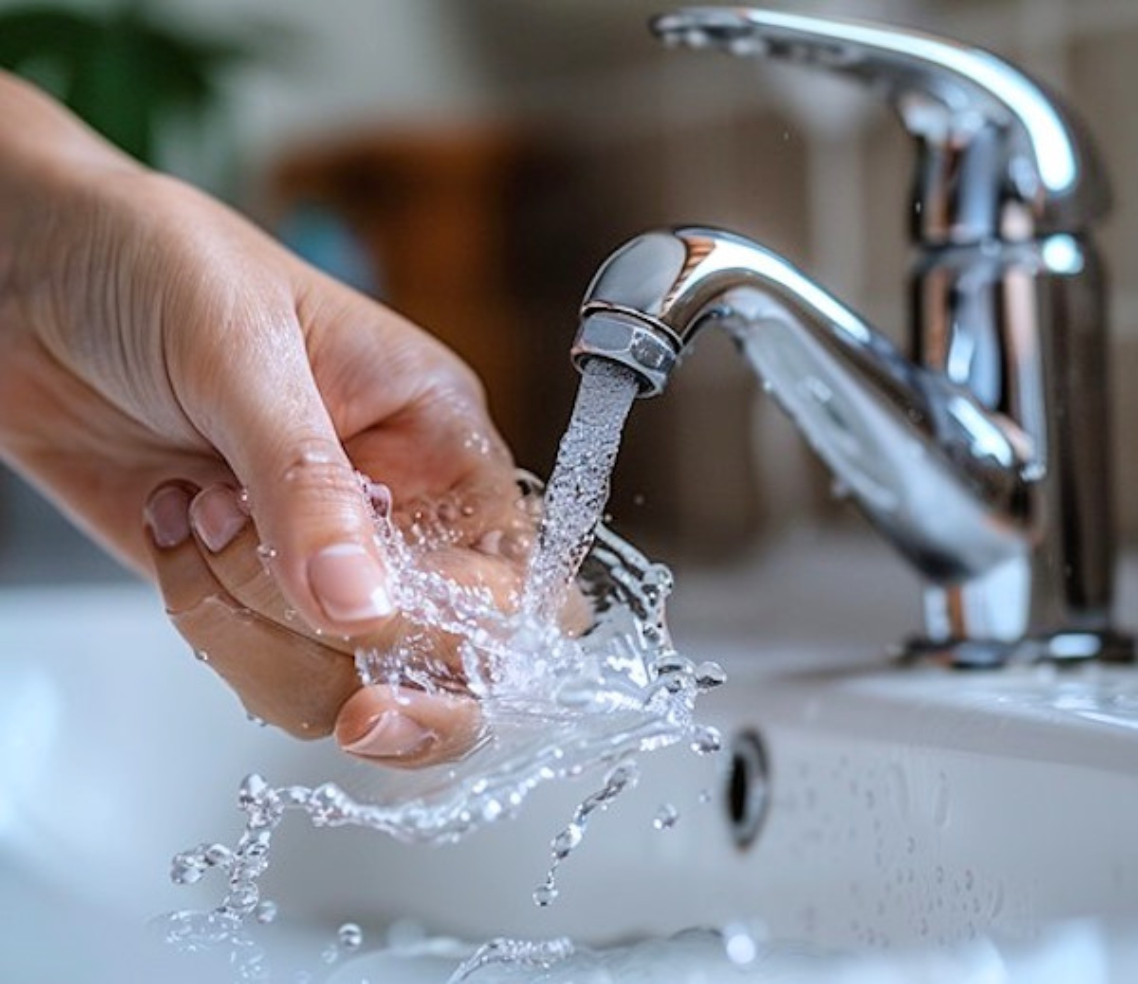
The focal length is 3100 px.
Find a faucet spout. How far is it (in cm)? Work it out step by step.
Location: (865, 425)
Edge pixels: (634, 239), (1108, 634)
Apparent size = √((1108 − 634)² + (634 − 239)²) = 617 px
Real size ≈ 13.8 cm
Depth = focal length × real size / apparent size = 3100 × 13.8 / 617 = 69.3 cm
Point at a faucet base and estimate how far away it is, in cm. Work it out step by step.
Location: (1023, 651)
Edge pixels: (899, 655), (1133, 647)
Apparent size = √((1133 − 899)² + (655 − 647)²) = 234 px
Real size ≈ 5.4 cm
Depth = focal length × real size / apparent size = 3100 × 5.4 / 234 = 71.5 cm
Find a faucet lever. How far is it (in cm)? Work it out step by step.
Location: (949, 118)
Edge pixels: (683, 8), (1104, 209)
Apparent size = √((1104 − 683)² + (209 − 8)²) = 467 px
Real size ≈ 10.5 cm
Depth = focal length × real size / apparent size = 3100 × 10.5 / 467 = 69.7 cm
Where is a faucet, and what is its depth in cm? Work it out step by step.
Location: (972, 361)
Edge pixels: (772, 14), (1068, 656)
Apparent size = √((1068 − 772)² + (656 − 14)²) = 707 px
Real size ≈ 16.1 cm
Depth = focal length × real size / apparent size = 3100 × 16.1 / 707 = 70.6 cm
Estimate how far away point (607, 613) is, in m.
0.628
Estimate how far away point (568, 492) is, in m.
0.613
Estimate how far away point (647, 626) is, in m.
0.626
